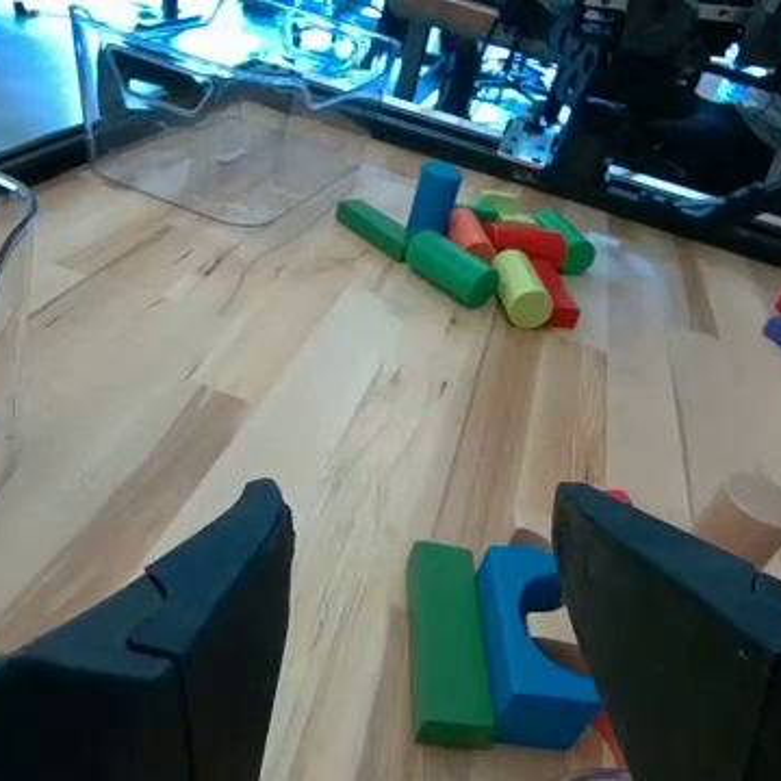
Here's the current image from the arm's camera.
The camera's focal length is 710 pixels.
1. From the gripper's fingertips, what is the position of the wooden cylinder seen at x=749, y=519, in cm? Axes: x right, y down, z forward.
(13.7, 2.7, 15.3)
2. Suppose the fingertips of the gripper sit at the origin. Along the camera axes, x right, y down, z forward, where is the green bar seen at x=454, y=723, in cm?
(2.0, 8.4, 11.2)
